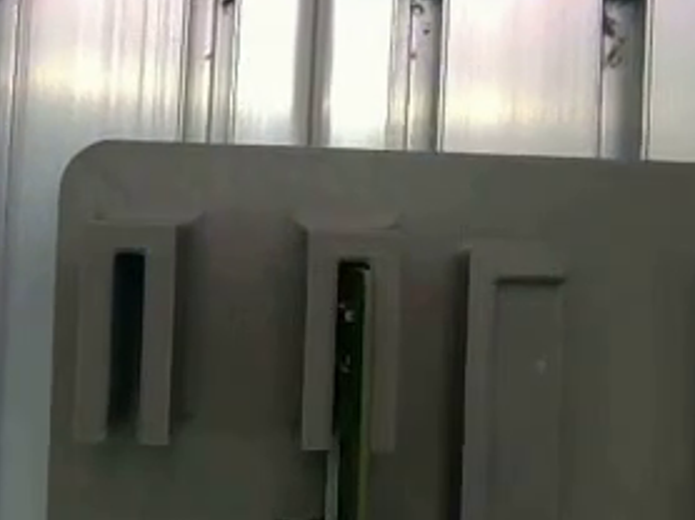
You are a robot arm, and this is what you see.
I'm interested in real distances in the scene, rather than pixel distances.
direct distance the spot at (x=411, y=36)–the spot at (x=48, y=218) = 3.1 inches.
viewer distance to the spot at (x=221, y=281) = 7.1 inches.
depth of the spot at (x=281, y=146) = 7.1 inches.
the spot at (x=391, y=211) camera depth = 7.2 inches.
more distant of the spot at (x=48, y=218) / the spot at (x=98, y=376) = The spot at (x=48, y=218).
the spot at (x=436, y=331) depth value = 7.2 inches.
